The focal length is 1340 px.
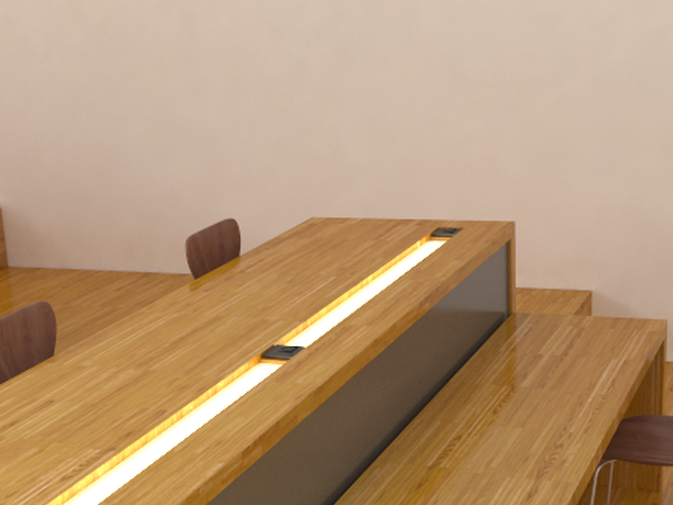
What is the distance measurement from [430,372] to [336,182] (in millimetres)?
2672

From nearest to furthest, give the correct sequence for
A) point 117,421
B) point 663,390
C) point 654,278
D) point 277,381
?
point 117,421
point 277,381
point 663,390
point 654,278

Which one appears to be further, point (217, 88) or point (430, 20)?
point (217, 88)

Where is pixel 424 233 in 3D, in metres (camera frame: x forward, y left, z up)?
(4.60, -0.30, 0.06)

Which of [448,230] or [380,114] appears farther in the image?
[380,114]

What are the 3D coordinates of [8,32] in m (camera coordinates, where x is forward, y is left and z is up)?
(6.93, 1.69, 1.13)

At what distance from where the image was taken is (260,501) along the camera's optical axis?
110 inches

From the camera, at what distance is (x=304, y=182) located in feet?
21.4

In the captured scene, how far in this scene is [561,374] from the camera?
13.2ft

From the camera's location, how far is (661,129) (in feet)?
19.3

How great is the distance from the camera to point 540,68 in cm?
600

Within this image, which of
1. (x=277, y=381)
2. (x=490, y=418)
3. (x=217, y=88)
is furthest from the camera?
(x=217, y=88)

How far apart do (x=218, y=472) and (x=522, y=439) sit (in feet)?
3.93

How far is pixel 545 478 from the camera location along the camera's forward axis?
326 centimetres

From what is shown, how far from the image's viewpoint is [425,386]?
3.86 m

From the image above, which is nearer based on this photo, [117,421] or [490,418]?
[117,421]

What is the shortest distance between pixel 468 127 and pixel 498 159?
0.65 feet

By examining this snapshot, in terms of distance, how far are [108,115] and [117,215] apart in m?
0.51

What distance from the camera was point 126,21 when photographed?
667 centimetres

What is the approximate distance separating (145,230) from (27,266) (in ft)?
2.57

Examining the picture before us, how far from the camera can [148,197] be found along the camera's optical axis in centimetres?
685

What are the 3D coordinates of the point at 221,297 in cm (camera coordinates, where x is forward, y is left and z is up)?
(389, 33, -13)

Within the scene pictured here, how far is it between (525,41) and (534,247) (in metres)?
0.91
